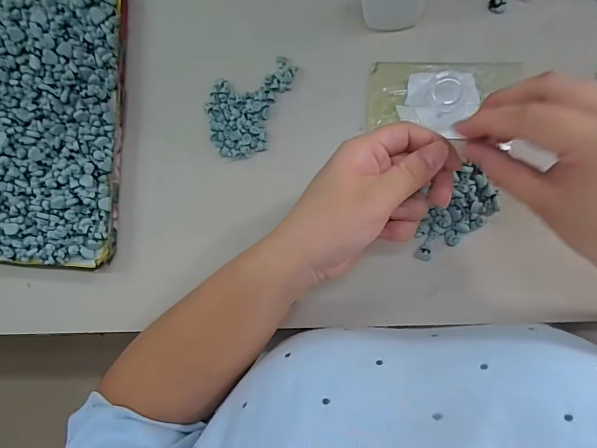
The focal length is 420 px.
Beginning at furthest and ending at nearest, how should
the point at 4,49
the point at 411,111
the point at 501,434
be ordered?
the point at 4,49 → the point at 411,111 → the point at 501,434

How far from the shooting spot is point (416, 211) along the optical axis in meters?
0.274

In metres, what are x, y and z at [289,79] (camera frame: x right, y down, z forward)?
(-0.007, -0.114, 0.347)

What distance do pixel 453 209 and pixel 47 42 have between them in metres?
0.354

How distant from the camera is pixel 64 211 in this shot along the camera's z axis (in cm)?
35.8

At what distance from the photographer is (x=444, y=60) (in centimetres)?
33.4

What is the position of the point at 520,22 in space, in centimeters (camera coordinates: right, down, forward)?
(16.4, -14.7, 32.8)

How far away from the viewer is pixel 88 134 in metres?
0.361

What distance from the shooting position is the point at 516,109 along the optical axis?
22.0 centimetres

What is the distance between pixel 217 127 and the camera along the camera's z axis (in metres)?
0.350

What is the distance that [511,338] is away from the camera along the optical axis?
26.7 centimetres

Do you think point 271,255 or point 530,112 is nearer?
point 530,112

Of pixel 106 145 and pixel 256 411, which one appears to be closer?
pixel 256 411

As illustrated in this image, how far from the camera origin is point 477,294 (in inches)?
12.79

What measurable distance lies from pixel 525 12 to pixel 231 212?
267 mm

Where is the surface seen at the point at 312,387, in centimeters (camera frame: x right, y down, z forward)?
(0.8, 10.0, 25.1)

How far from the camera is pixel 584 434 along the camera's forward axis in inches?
8.00

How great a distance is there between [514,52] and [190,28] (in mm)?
256

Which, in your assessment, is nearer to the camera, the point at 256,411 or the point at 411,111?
the point at 256,411

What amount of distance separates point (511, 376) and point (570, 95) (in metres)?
0.152

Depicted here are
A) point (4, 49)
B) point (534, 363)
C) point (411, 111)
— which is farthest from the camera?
point (4, 49)

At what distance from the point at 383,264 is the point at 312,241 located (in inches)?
4.35
